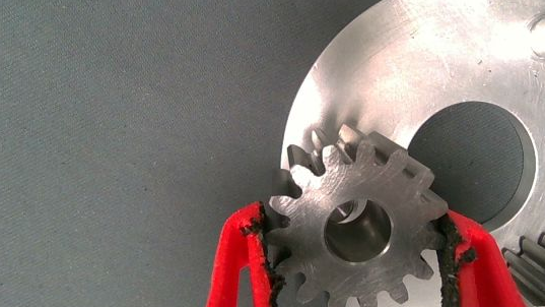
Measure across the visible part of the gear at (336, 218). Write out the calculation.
True size ~ 3.8 cm
Edge pixels: (271, 198), (432, 248)
Size in pixels = sqrt((432 - 271)**2 + (248 - 198)**2) = 169 px
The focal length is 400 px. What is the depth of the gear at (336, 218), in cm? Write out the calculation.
Depth = focal length * true size / size in pixels = 400 * 3.8 / 169 = 9.0 cm
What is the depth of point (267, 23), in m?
0.134
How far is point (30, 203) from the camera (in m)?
0.135
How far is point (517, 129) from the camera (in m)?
0.144
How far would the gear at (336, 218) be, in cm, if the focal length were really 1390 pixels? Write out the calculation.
Depth = focal length * true size / size in pixels = 1390 * 3.8 / 169 = 31.3 cm
